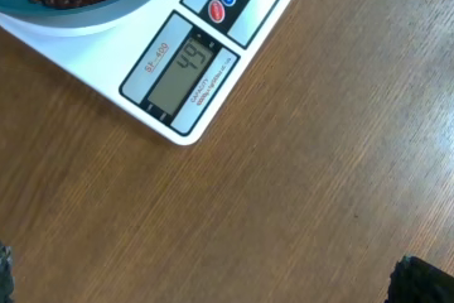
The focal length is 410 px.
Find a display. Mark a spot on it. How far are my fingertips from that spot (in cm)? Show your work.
Where the fingertips would meet: pixel (203, 276), depth ≈ 9.5 cm
Display: pixel (194, 56), depth ≈ 27.9 cm
Forward = object depth - fingertip depth = 27.9 - 9.5 = 18.4 cm
Right of the fingertips ≈ -0.8 cm
Down from the fingertips ≈ -8.4 cm
Straight-line distance = √(forward² + right² + down²) = √(18.4² + (-0.8)² + (-8.4)²) = 20.2 cm
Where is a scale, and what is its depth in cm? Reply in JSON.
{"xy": [165, 61], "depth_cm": 27.6}
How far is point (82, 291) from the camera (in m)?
0.28
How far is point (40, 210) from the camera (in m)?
0.28
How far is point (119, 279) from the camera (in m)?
0.28
